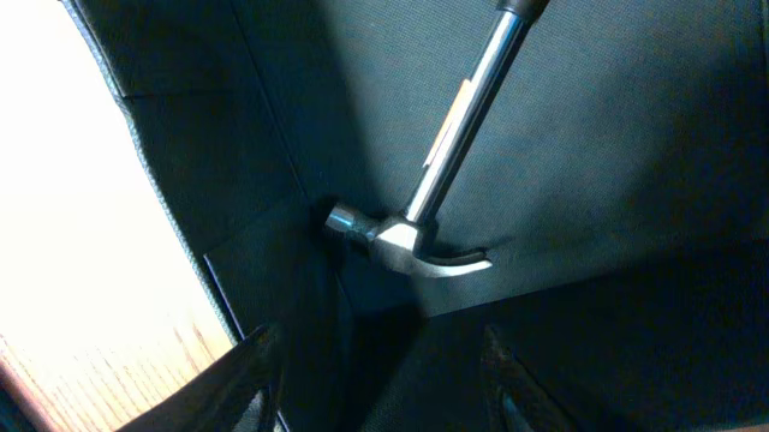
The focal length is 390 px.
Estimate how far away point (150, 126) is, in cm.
9.0
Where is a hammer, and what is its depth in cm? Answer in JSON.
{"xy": [397, 238], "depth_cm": 16.2}
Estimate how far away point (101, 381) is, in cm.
21.1
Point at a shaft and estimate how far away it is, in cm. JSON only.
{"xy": [476, 95], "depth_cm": 14.8}
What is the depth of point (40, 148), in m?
0.17
